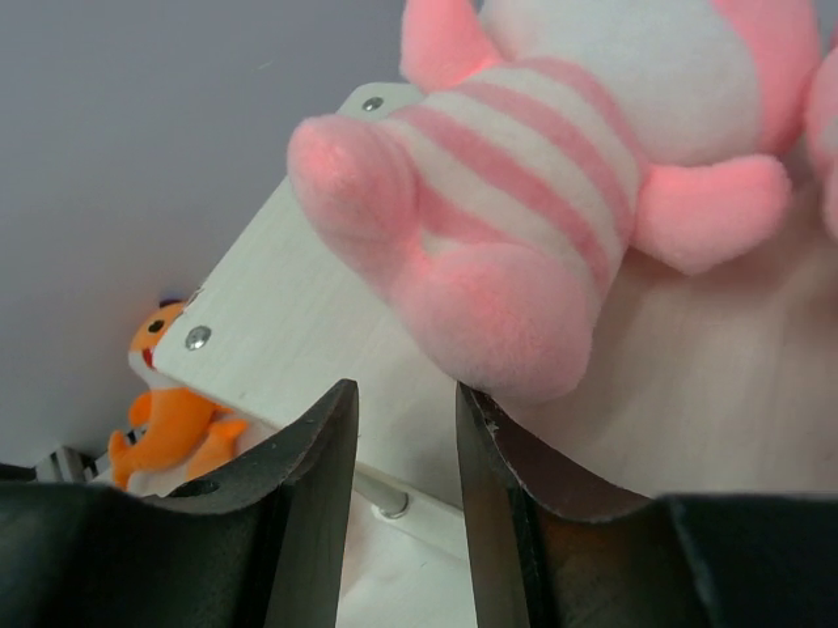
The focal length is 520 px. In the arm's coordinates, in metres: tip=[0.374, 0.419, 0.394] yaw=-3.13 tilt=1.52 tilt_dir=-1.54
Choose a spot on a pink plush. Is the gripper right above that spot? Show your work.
Pink plush: at (580, 130)
Spot straight below the gripper: (427, 426)
Error right in the picture ≈ 0.056 m
Error up in the picture ≈ 0.042 m
Picture right, in the arm's axes = (cos(yaw), sin(yaw)) = (cos(-3.13), sin(-3.13)) = (-1.000, -0.012)
Picture up, in the arm's axes = (-sin(yaw), cos(yaw)) = (0.012, -1.000)
Move = error right × picture right + error up × picture up = 0.056 × (-1.000, -0.012) + 0.042 × (0.012, -1.000) = (-0.055, -0.043) m
Goal = tip + move = (0.374, 0.419) + (-0.055, -0.043) = (0.319, 0.376) m
Distance to move = √((-0.055)² + (-0.043)²) = 0.070 m
Lined up (within 0.02 m)? 0.070 ≥ 0.02, so no
